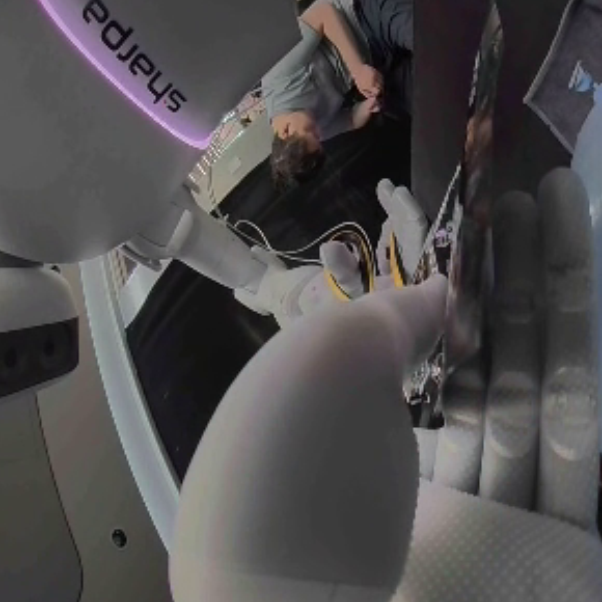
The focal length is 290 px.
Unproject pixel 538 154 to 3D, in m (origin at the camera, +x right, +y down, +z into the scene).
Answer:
(0.243, -0.141, 0.215)

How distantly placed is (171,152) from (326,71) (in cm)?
89.6

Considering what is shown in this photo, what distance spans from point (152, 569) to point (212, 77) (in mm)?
1642

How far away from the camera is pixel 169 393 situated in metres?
1.730

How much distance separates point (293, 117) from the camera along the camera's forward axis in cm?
101.5

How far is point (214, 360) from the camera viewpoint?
1.614 metres

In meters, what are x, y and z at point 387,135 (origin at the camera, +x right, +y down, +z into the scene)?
(0.439, -0.755, 1.435)

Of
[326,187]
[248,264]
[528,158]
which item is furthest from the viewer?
[326,187]

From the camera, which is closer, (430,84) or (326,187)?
(430,84)

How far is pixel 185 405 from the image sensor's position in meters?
1.655

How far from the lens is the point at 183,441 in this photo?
1.626m

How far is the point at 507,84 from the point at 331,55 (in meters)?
0.909

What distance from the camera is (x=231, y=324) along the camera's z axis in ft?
5.294

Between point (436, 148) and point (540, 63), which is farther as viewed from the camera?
point (436, 148)

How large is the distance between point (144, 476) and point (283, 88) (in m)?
1.727

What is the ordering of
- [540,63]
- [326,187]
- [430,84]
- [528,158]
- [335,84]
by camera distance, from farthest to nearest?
[326,187]
[335,84]
[430,84]
[528,158]
[540,63]

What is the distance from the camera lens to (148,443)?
5.344 feet

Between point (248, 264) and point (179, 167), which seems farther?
point (248, 264)

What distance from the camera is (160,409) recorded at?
5.728ft

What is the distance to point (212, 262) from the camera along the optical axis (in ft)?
1.631

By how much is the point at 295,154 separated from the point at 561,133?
0.986 m

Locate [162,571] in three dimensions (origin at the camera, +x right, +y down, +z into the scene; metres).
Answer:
(-0.793, 1.046, 1.114)

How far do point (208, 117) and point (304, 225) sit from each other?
129.2 centimetres
